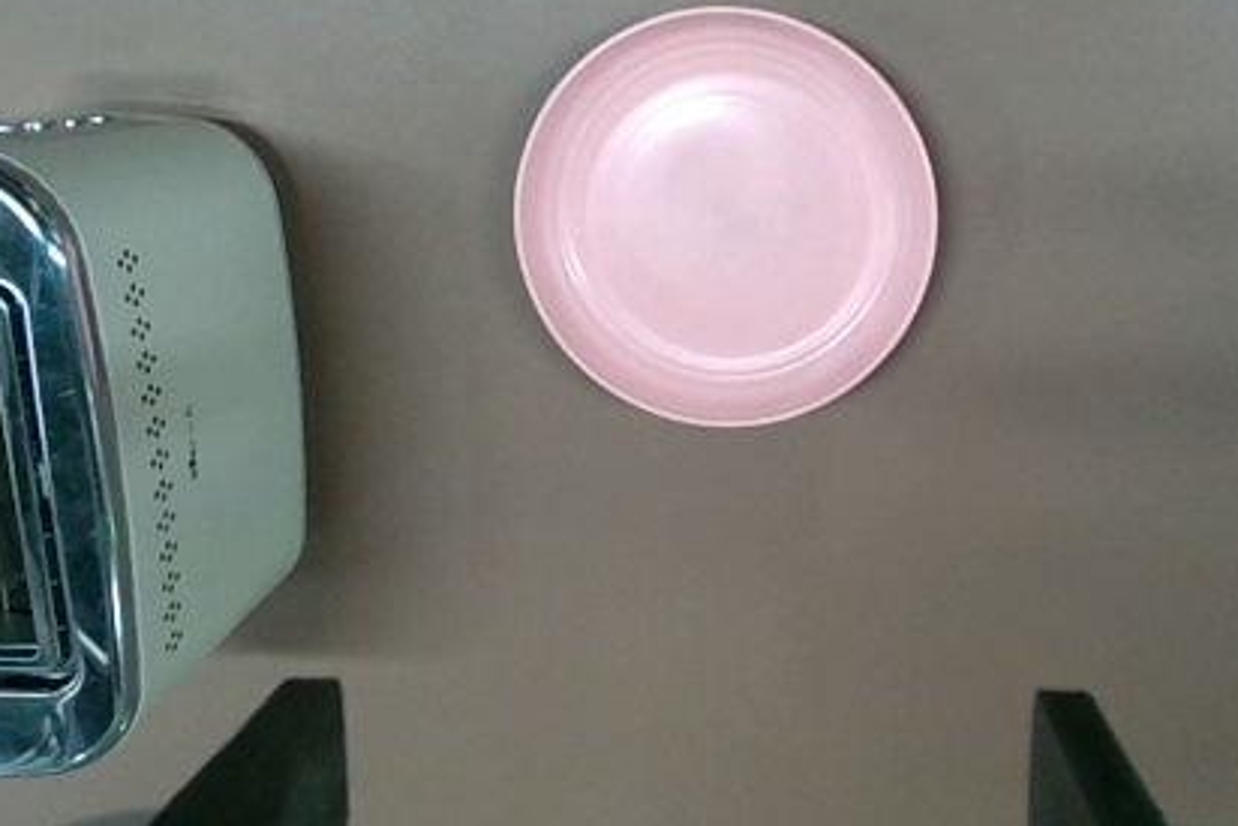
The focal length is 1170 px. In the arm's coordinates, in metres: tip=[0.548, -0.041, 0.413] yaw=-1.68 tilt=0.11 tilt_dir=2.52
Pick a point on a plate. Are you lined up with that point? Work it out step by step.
Plate: at (725, 193)
Spot straight below the gripper: (789, 283)
Error right in the image ≈ -0.030 m
Error up in the image ≈ 0.045 m
Image right, in the arm's axes = (cos(yaw), sin(yaw)) = (cos(-1.68), sin(-1.68)) = (-0.109, -0.994)
Image up, in the arm's axes = (-sin(yaw), cos(yaw)) = (0.994, -0.109)
Move = error right × image right + error up × image up = -0.030 × (-0.109, -0.994) + 0.045 × (0.994, -0.109) = (0.048, 0.025) m
Target = tip + move = (0.548, -0.041) + (0.048, 0.025) = (0.596, -0.016) m
Length of the move = √(0.048² + 0.025²) = 0.054 m
Lined up (within 0.02 m)? 0.054 ≥ 0.02, so no
